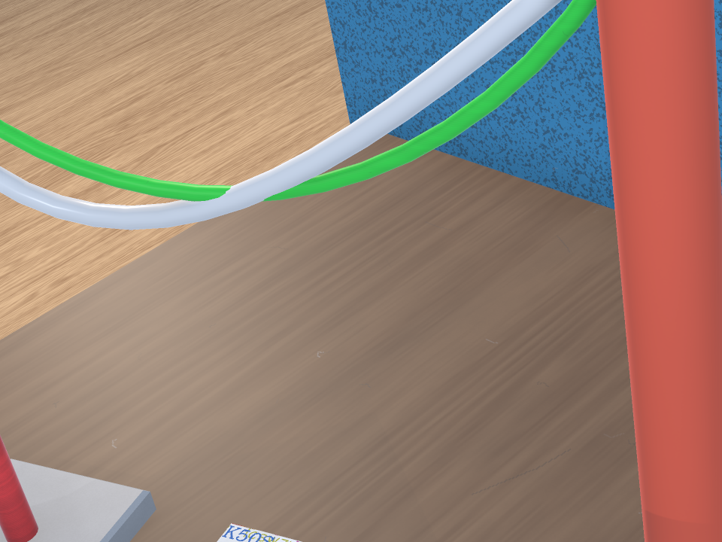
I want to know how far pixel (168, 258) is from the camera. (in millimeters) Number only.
819
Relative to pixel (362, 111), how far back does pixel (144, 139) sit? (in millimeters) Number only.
2066
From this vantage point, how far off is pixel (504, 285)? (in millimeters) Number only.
733
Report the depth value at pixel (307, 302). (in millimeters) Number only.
753
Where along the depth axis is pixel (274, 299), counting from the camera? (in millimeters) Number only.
761
